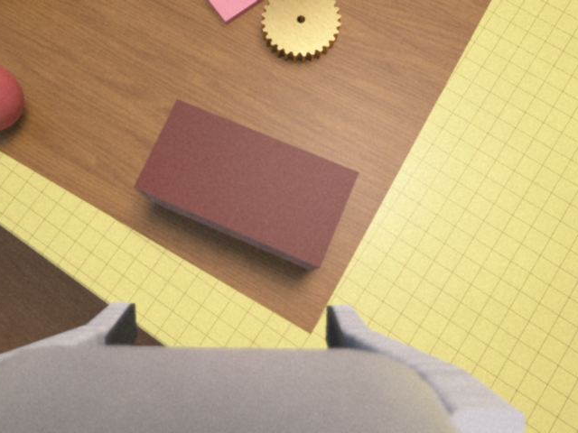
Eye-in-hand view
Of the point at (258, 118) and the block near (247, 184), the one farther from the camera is the point at (258, 118).
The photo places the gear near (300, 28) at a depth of 11.0 inches.
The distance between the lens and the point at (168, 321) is 10.0 inches.
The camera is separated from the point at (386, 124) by 11.1 inches.
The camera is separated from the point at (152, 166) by 9.0 inches.
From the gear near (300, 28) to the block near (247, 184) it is 4.8 inches.
